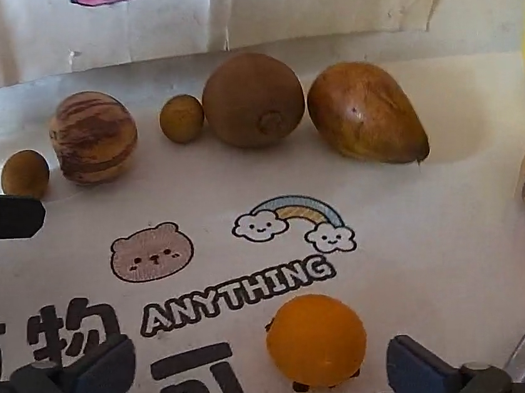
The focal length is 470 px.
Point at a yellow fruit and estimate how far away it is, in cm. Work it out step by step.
Position in the image: (316, 339)
Edge pixels: (266, 340), (365, 340)
Size in the image = 365 - 266 = 99 px
Physical size ≈ 3.7 cm
Distance from the camera = focal length × physical size / size in the image = 470 × 3.7 / 99 = 17.6 cm
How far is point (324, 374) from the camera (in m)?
0.164
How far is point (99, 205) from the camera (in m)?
0.237
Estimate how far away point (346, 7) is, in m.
0.302
